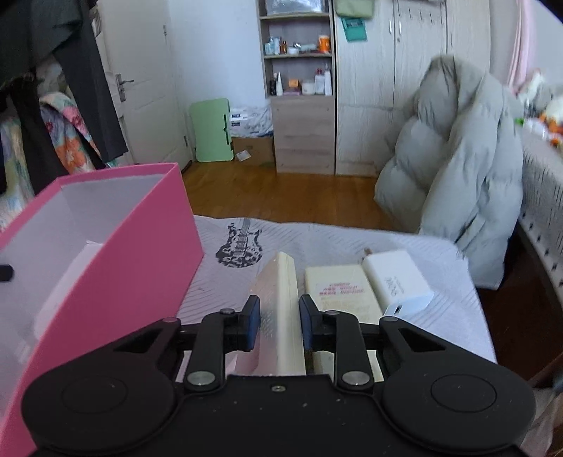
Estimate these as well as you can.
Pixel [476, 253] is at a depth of 584 mm.
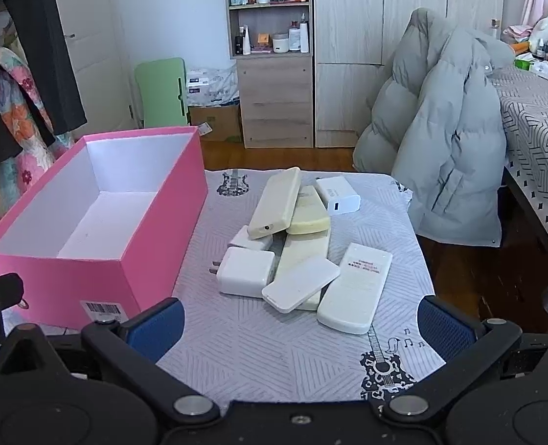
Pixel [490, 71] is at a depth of 782 mm.
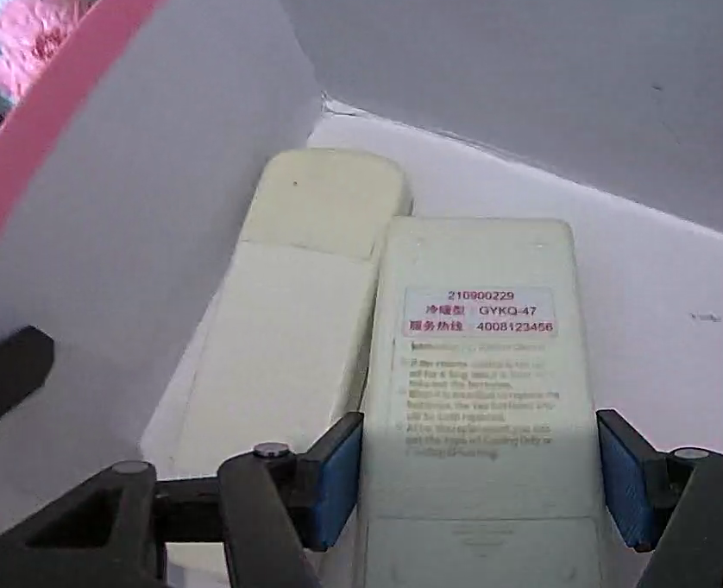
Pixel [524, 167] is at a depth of 207 mm.
